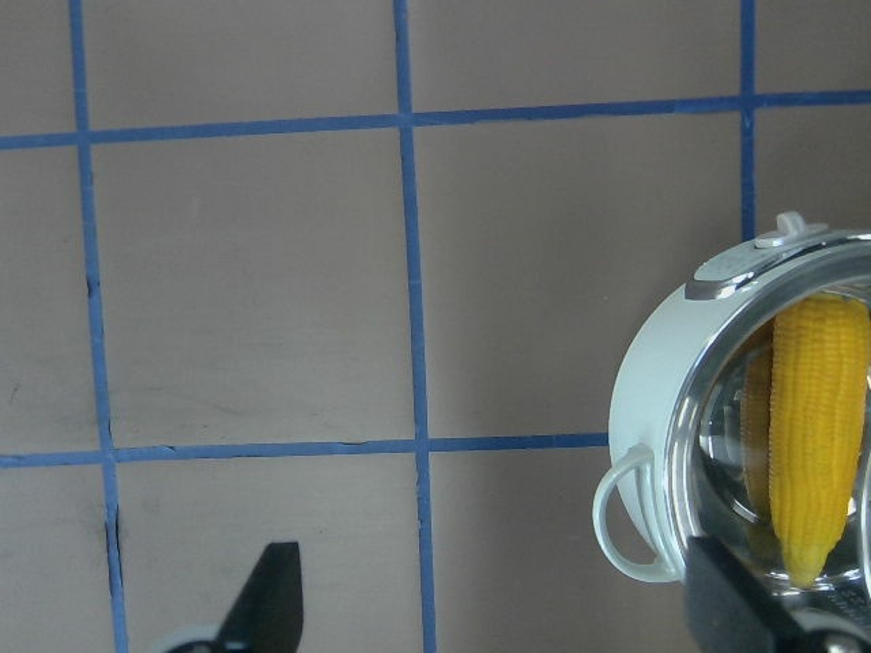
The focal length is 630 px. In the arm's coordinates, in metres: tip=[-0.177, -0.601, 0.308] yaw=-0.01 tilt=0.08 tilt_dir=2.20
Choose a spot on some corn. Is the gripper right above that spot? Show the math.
Corn: pixel (824, 332)
Where the gripper would land: (475, 388)
Gap right in the picture ≈ 0.199 m
Gap up in the picture ≈ 0.046 m
Picture right, in the arm's axes = (cos(yaw), sin(yaw)) = (cos(-0.01), sin(-0.01)) = (1.000, -0.010)
Picture up, in the arm's axes = (-sin(yaw), cos(yaw)) = (0.010, 1.000)
Move = gap right × picture right + gap up × picture up = 0.199 × (1.000, -0.010) + 0.046 × (0.010, 1.000) = (0.199, 0.044) m
Target = tip + move = (-0.177, -0.601) + (0.199, 0.044) = (0.022, -0.557) m
Distance to move = √(0.199² + 0.044²) = 0.204 m
Lined up (within 0.02 m)? 0.204 ≥ 0.02, so no
